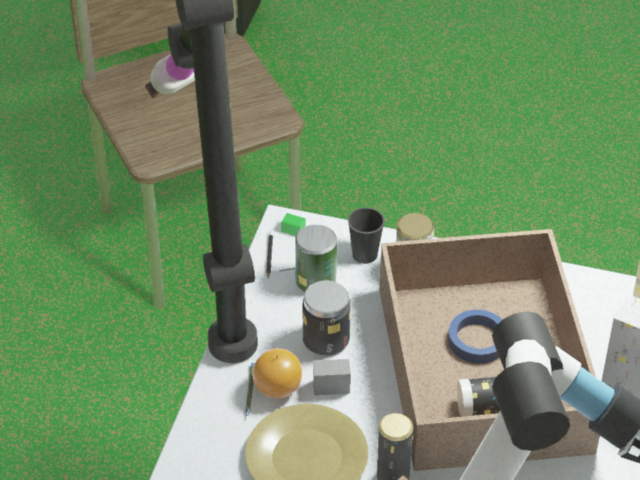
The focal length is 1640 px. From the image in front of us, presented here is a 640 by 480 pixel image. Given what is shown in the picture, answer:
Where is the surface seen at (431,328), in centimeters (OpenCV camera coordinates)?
(19.4, 15.4, 284.5)

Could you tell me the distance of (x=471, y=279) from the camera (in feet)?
9.541

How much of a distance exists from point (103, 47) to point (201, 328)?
0.734 meters

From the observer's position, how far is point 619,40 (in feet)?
16.028

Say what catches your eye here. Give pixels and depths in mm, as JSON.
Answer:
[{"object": "can", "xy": [394, 447], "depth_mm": 2526}, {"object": "block", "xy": [292, 223], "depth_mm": 2990}]

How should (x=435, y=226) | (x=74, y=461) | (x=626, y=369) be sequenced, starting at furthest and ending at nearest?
(x=435, y=226) → (x=74, y=461) → (x=626, y=369)

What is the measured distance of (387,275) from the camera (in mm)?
2774

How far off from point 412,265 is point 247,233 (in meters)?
1.490

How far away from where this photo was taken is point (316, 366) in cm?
272.0

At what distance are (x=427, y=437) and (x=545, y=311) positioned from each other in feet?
1.374

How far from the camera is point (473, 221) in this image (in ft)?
14.252

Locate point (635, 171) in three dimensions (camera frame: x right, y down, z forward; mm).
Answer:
(864, -188, 4482)

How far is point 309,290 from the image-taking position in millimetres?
2760

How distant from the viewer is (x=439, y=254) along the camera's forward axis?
9.359ft

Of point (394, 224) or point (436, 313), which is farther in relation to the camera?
point (394, 224)

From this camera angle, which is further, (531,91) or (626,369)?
(531,91)

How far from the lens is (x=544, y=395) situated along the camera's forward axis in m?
2.122

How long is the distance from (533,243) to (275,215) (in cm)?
49.5
